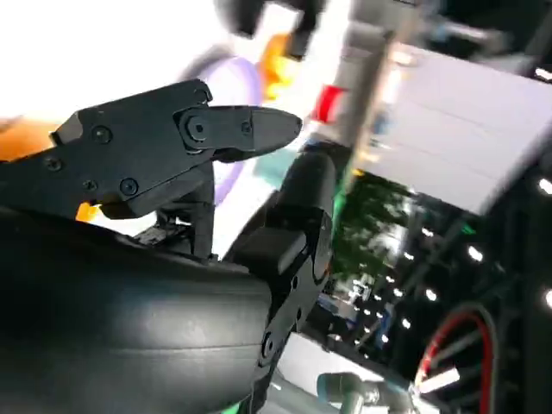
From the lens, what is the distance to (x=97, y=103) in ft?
0.759

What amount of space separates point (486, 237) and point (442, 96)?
2.756m

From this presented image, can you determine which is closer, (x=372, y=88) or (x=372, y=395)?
(x=372, y=395)

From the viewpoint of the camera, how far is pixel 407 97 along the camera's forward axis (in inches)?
92.26

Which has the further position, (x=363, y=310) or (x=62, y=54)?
(x=363, y=310)

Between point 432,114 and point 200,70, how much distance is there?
94.25 inches

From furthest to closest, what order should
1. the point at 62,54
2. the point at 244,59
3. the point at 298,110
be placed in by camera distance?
the point at 298,110
the point at 244,59
the point at 62,54

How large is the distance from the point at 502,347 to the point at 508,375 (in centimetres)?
26.7

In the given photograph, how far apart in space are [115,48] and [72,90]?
0.141ft

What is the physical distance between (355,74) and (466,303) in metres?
3.474

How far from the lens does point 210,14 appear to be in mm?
312

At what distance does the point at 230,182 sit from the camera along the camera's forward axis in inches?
18.47

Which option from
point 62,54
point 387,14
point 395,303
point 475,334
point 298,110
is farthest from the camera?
point 395,303

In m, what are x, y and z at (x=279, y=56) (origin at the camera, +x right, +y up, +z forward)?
(0.003, 0.206, 0.449)

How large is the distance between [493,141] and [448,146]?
287 mm

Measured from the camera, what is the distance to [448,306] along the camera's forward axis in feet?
15.029

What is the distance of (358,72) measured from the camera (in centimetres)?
231.6

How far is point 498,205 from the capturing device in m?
4.105

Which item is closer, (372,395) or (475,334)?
(372,395)

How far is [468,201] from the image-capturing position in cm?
271.2

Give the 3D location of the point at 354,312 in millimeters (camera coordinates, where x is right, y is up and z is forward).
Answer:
(1193, -1561, 5137)

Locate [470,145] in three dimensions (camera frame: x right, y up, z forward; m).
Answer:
(1.389, 0.467, 2.402)

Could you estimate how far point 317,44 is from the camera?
2.190 feet
